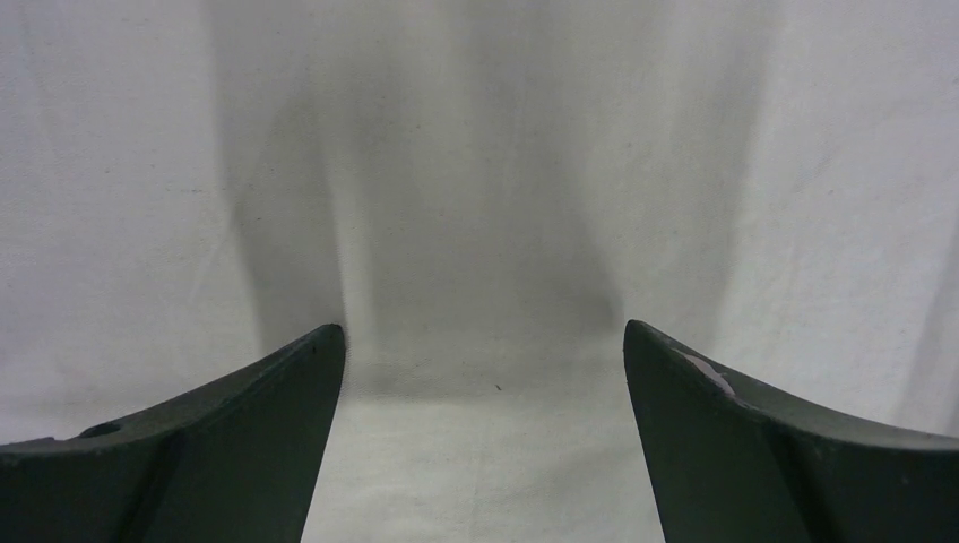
Input: From the fingertips, how far forward (along the gripper axis) is the cloth at (477, 178) (cm)?
Output: About 3cm along the axis.
